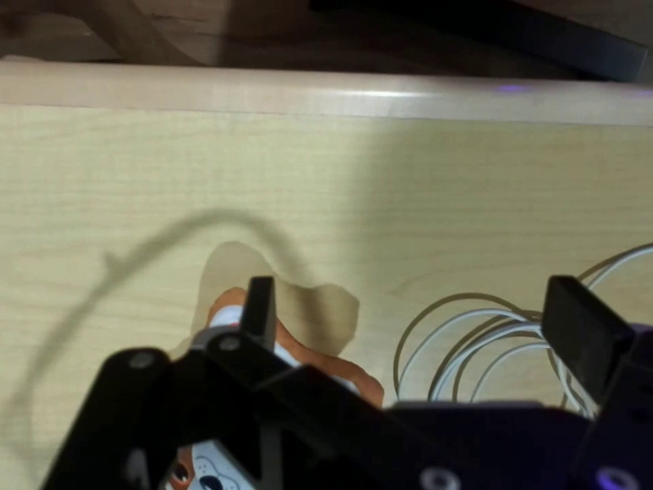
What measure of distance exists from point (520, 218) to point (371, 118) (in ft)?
0.35

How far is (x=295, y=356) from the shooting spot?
0.843 feet

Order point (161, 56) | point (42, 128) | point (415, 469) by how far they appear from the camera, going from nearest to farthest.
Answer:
1. point (415, 469)
2. point (42, 128)
3. point (161, 56)

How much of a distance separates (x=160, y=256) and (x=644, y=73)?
1.12m

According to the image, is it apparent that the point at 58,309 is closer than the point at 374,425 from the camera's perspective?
No

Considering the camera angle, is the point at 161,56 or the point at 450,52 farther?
the point at 450,52

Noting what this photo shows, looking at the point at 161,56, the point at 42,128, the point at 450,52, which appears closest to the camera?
the point at 42,128

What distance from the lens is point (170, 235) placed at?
291 mm

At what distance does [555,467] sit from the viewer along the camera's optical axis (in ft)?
0.27

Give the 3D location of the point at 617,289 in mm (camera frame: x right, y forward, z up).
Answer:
(174, 301, -27)

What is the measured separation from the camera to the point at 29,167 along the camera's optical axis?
0.934ft

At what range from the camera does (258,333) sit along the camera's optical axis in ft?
0.41

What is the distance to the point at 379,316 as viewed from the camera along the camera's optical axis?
30.0cm

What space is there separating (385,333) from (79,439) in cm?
23.1

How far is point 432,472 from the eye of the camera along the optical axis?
0.07 m

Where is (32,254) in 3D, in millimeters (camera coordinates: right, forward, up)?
(-173, 291, -6)

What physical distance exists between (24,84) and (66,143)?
0.04m

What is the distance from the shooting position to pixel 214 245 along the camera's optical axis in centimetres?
29.3

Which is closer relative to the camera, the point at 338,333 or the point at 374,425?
the point at 374,425

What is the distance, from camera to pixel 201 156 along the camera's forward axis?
0.938 ft

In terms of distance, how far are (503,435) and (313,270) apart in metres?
0.21

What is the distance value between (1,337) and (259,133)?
0.20 meters

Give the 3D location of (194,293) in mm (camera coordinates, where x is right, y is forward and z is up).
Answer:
(-79, 296, -29)
